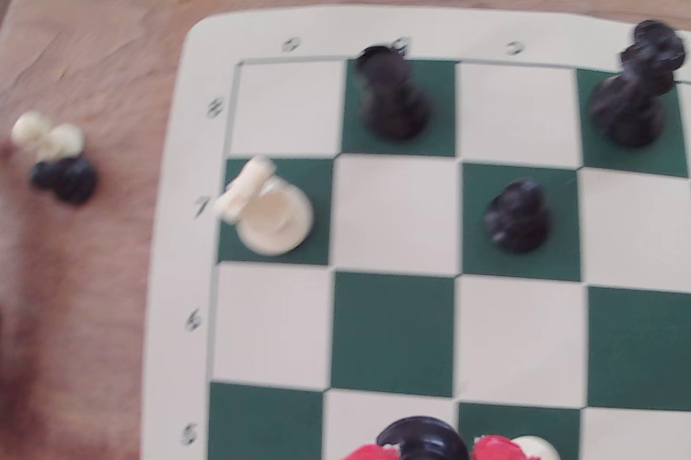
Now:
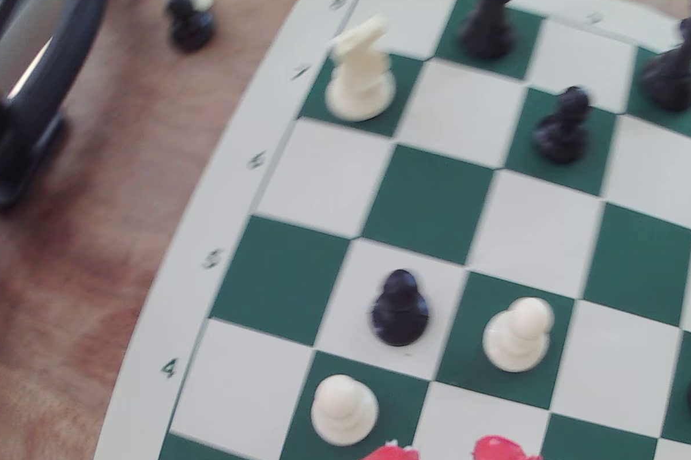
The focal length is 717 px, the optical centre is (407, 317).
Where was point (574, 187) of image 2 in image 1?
[549, 278]
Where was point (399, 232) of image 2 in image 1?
[371, 374]
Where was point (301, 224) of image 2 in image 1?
[266, 384]
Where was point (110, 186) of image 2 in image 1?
[62, 368]
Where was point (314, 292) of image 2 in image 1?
[298, 458]
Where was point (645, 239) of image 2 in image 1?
[643, 321]
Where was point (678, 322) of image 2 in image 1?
out of view
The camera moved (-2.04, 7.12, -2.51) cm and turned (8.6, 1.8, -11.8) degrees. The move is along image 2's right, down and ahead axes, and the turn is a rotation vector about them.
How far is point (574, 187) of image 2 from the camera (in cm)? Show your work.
Same point in image 1: (549, 278)
Lens distortion: too large to triangulate
Estimated depth: about 23.1 cm
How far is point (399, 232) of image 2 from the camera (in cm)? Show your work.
Same point in image 1: (371, 374)
Lens distortion: small
Without the rotation = (371, 374) rotated by (-8.6, -1.8, 11.8) degrees = (325, 473)
Disparity in y = 473 - 232 = 241 px
Pixels from centre = 473 - 317 = 156 px
Depth = (focal length * move down - pixels from centre * move ahead) / disparity = (717 * 7.12 - 156 * (-2.51)) / 241 = (5105.04 - (-391.56)) / 241 = 5496.6 / 241 = 22.8 cm
